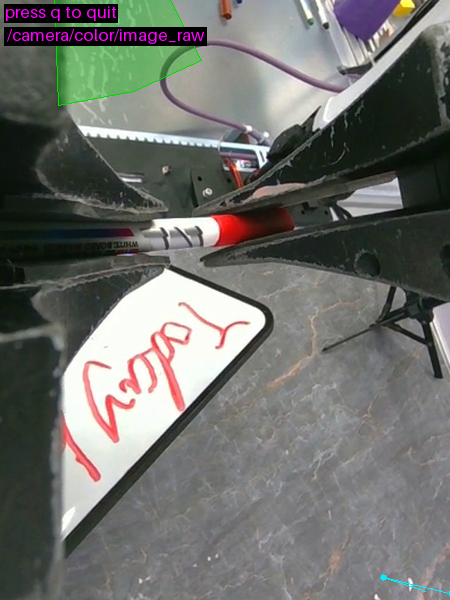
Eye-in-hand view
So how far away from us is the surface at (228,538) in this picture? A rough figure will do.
About 45 centimeters
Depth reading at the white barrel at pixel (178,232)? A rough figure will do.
About 15 centimeters
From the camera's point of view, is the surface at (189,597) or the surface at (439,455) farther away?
The surface at (439,455)
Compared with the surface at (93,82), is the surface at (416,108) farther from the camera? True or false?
False
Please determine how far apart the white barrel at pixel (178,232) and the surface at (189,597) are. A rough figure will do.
About 37 centimeters
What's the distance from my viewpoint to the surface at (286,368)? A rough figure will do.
About 54 centimeters
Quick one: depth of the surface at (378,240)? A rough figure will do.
About 13 centimeters
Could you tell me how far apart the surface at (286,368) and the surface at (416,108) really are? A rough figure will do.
About 45 centimeters
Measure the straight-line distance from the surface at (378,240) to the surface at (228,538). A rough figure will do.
About 39 centimeters
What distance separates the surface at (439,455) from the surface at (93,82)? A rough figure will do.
About 59 centimeters
